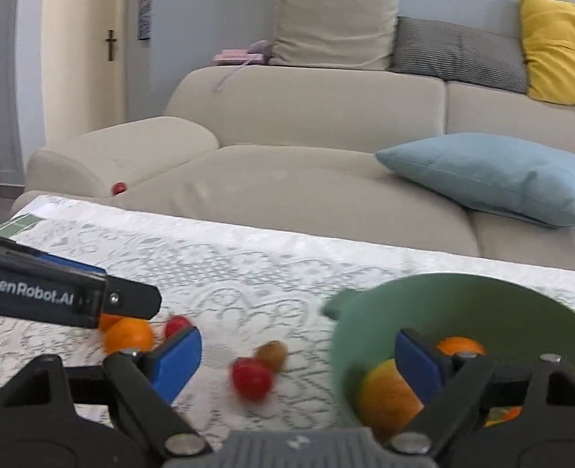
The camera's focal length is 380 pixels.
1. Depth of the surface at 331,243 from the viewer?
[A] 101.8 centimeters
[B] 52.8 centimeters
B
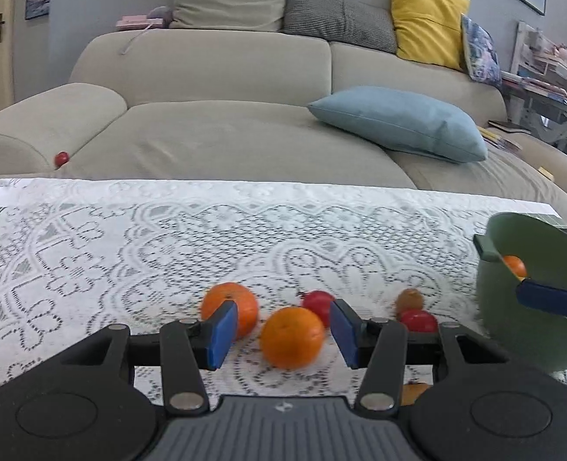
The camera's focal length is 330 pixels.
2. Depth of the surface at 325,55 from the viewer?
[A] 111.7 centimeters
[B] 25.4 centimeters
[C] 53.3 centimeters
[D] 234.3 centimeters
A
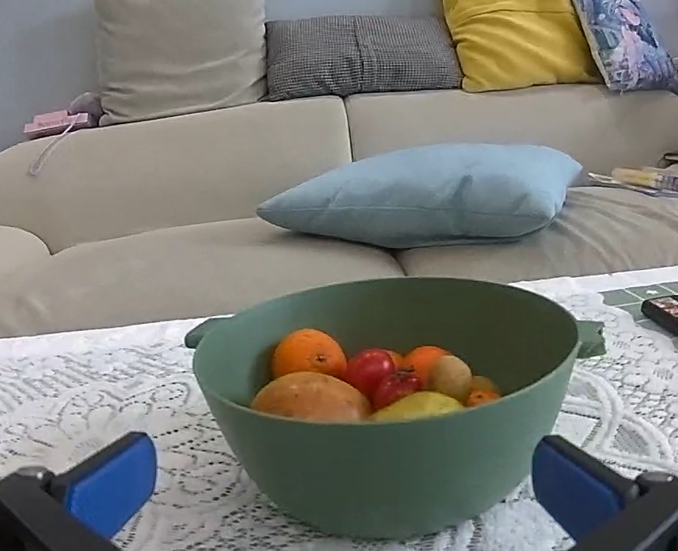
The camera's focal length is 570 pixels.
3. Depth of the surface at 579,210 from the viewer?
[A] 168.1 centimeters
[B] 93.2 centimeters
B
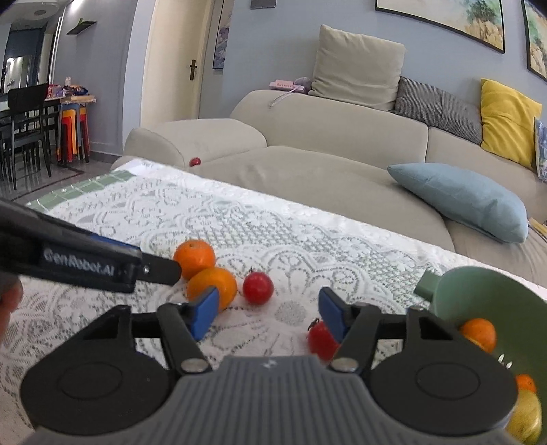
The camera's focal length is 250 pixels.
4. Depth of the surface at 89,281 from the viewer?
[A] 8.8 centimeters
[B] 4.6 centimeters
A
